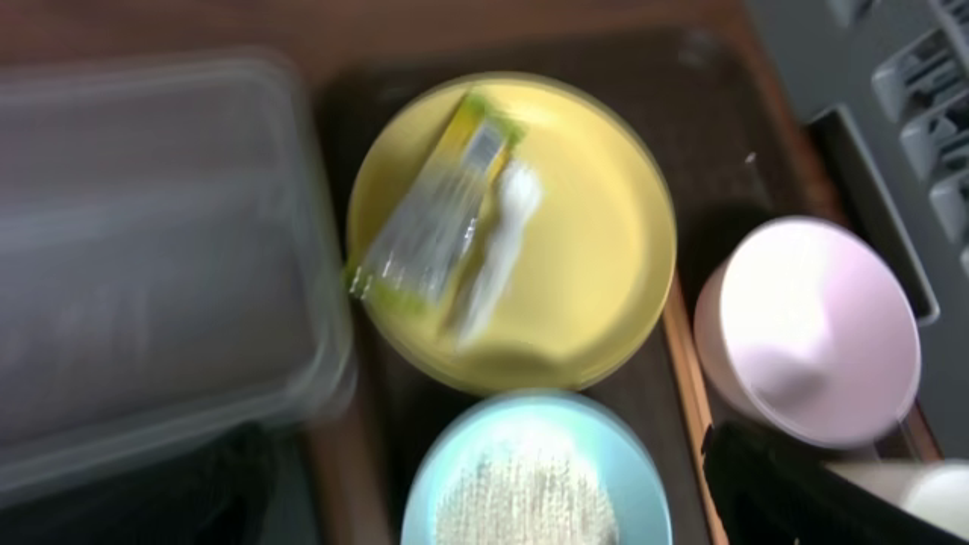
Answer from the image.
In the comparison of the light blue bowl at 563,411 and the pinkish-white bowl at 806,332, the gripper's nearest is the light blue bowl.
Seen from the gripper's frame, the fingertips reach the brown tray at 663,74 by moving 12.4 centimetres to the right, 4.6 centimetres up and 30.1 centimetres forward.
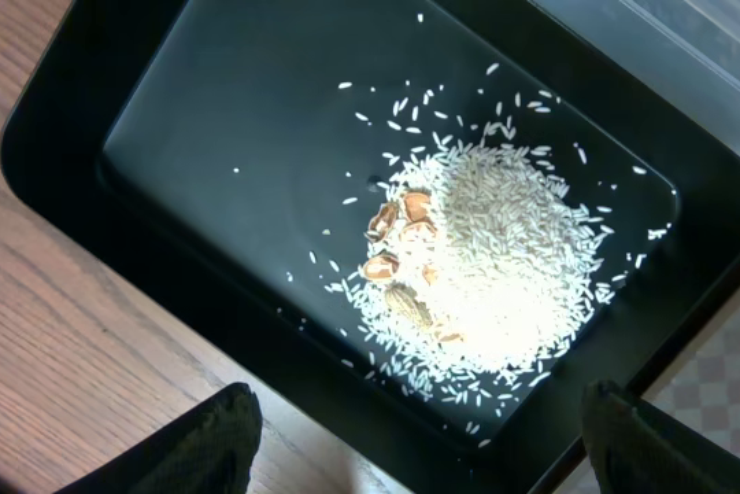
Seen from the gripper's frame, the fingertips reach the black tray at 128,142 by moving 14.5 centimetres to the left, 2.2 centimetres up and 15.3 centimetres forward.
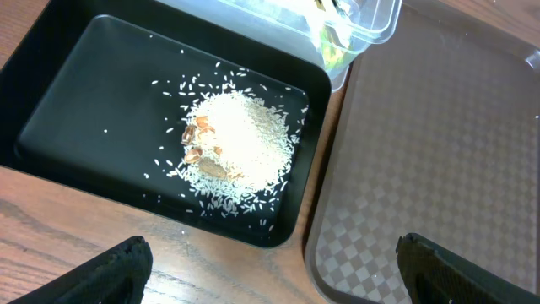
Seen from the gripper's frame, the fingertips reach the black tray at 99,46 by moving 17.8 centimetres to the left, 4.7 centimetres up and 22.9 centimetres forward.
